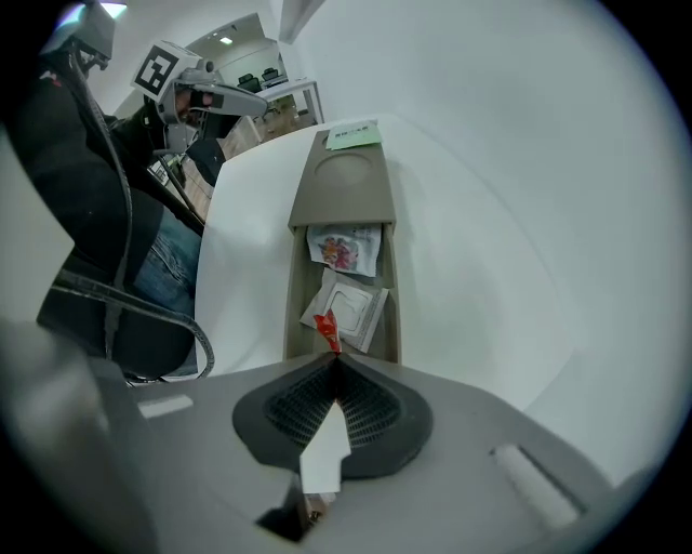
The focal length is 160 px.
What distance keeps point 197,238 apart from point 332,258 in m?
0.339

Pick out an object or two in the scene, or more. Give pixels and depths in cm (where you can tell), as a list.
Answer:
- small red packet (323, 328)
- pale square packet (353, 308): 18.3 cm

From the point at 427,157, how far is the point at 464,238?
0.697ft

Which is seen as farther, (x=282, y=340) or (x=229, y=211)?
(x=229, y=211)

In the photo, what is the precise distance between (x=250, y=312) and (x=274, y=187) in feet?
0.843

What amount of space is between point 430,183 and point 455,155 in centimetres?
14.7

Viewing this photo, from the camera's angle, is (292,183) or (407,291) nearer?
(407,291)

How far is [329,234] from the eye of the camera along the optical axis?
20.0 cm

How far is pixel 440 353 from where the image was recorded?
165 millimetres

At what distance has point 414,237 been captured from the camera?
22.0cm

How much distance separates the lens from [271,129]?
2258 millimetres

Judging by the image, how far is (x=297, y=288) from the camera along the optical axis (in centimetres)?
17.6

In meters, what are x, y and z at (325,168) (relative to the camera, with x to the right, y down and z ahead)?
(-0.025, -0.148, 0.203)

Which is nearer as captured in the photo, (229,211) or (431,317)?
(431,317)

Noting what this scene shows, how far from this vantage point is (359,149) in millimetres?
211

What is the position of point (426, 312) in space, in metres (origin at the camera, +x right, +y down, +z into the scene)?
(0.101, 0.046, 0.184)

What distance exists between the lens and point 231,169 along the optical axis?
1.268ft

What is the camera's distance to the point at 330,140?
0.230 meters
